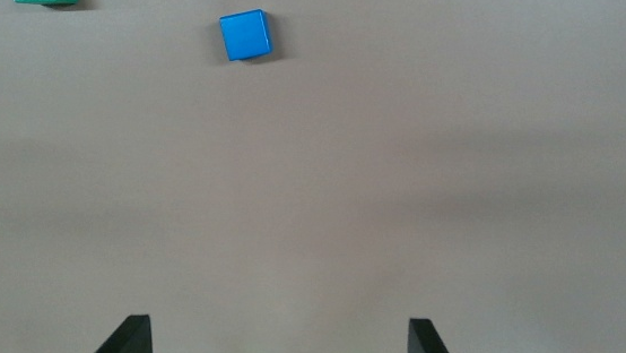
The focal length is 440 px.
Prompt: Width of the blue block at <246, 34> please. Tell me briefly.
Response: Around 5.2 cm, I'd say.

Prompt: what depth is the blue block at <246, 34> at
Tell me briefly.
Response: Close to 50.2 cm.

